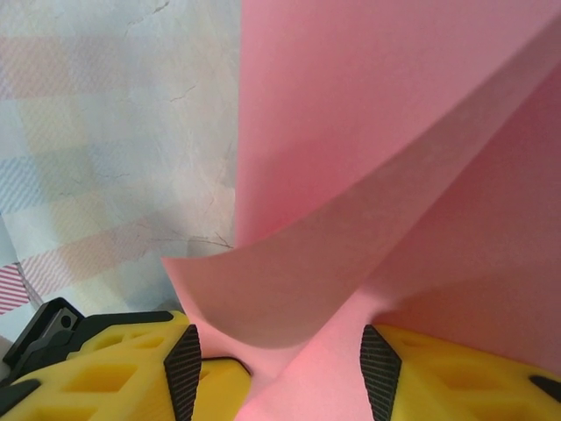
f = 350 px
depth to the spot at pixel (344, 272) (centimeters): 8.9
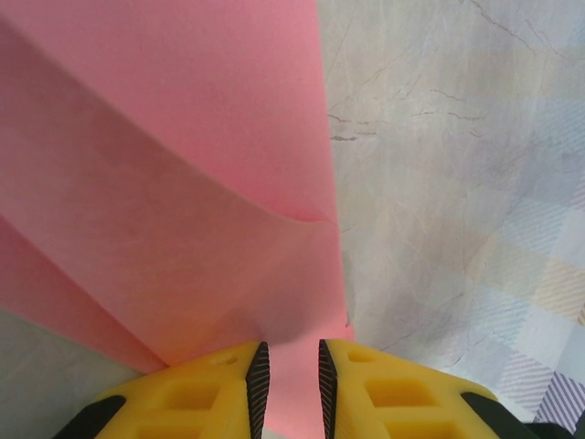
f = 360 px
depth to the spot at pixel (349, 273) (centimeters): 10.8
